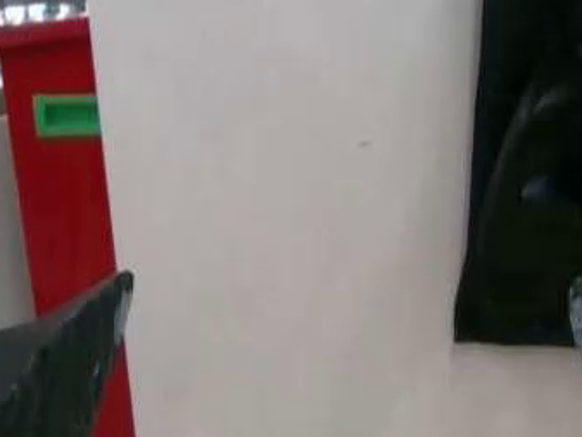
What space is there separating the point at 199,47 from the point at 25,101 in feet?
0.983

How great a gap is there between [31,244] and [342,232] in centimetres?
43.3

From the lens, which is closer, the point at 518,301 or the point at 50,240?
the point at 518,301

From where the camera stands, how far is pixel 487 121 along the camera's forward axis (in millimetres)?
549

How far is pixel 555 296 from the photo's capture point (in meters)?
0.559

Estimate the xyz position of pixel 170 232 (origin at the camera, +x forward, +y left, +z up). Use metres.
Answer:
(0.610, 0.130, -0.012)

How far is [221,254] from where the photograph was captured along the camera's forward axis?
61.4 cm

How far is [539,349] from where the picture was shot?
627mm

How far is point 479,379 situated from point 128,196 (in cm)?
42.5

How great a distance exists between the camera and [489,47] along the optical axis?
0.537 meters

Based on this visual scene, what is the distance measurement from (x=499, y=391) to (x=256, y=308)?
296 millimetres

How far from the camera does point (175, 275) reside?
0.620 metres

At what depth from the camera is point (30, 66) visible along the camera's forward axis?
2.385 feet

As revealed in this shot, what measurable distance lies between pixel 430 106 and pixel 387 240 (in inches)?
4.49

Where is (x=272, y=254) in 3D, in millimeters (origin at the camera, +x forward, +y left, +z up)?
(613, 19, -30)

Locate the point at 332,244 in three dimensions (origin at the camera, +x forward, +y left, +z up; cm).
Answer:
(60.9, -4.6, -2.1)

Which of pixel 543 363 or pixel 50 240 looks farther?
pixel 50 240

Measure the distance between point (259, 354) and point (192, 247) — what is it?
0.120m

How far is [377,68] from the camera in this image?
0.570 m

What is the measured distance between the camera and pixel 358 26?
1.843ft
